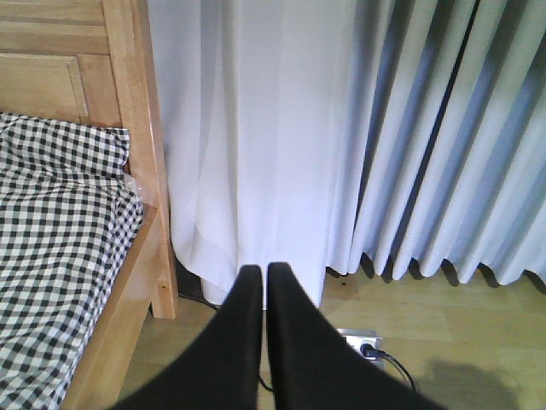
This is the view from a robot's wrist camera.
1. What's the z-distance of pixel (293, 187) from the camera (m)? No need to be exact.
1.02 m
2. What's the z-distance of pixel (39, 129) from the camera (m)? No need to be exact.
0.84 m
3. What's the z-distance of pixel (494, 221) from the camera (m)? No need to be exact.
1.21 m
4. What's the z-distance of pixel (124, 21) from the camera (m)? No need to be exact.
0.75 m
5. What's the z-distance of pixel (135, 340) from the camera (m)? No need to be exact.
0.85 m
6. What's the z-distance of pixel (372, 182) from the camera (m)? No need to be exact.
1.14 m
